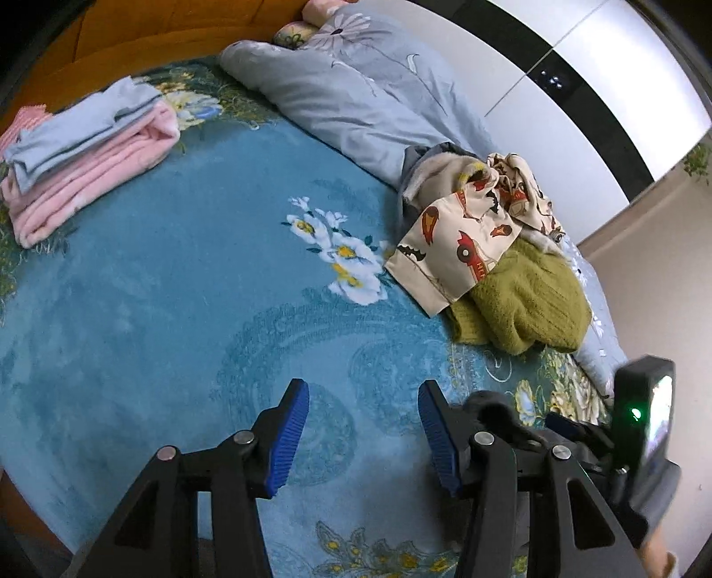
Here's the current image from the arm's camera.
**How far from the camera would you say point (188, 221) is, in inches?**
10

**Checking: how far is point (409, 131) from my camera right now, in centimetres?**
50

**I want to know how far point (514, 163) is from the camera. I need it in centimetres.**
40

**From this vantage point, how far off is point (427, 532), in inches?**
9

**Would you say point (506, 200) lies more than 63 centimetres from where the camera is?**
Nope.

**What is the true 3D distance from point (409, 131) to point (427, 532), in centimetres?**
70

